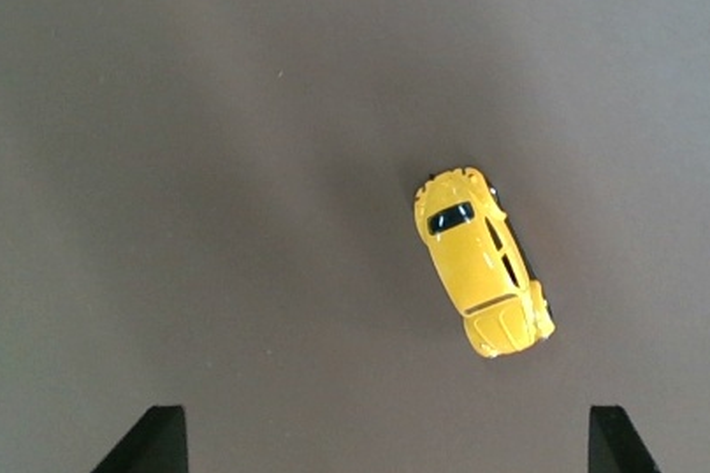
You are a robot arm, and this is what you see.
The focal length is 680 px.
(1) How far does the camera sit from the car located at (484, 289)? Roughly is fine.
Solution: 0.35m.
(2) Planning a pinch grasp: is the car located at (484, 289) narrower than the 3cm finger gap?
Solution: No.
